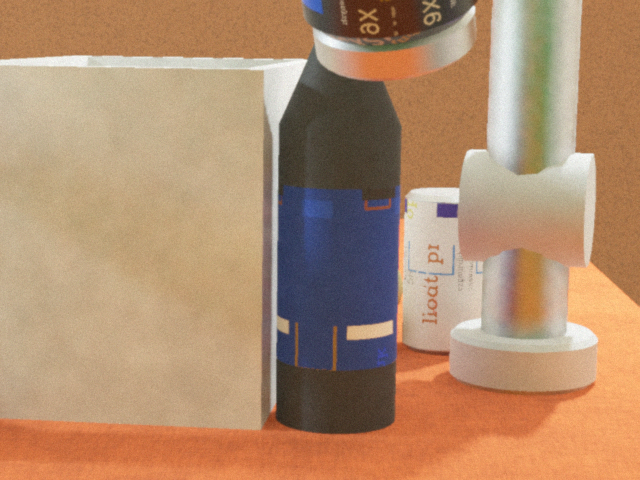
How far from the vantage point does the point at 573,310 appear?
1255 mm

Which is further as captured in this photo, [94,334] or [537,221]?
[537,221]

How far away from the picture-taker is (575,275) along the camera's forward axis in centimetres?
143.8

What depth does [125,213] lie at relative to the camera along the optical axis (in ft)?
2.807

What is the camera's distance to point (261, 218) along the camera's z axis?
847 mm

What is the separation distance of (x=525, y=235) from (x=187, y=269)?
0.241m

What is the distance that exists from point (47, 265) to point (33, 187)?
0.049m

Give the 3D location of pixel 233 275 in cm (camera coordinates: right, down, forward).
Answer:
(-5.2, 2.2, 85.4)

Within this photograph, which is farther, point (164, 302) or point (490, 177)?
point (490, 177)

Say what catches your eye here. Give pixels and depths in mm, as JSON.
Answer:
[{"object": "can", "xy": [436, 272], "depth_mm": 1060}]

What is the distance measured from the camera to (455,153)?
339.2 centimetres

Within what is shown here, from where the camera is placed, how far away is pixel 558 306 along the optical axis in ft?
3.197

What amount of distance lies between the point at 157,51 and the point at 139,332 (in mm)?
2588

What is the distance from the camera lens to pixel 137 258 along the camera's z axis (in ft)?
2.817

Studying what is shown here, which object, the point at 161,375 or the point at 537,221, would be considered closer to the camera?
the point at 161,375

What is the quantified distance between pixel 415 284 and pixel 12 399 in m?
0.333

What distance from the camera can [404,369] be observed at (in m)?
1.027

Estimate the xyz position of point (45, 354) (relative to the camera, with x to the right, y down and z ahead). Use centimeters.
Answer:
(-17.0, 7.1, 87.4)
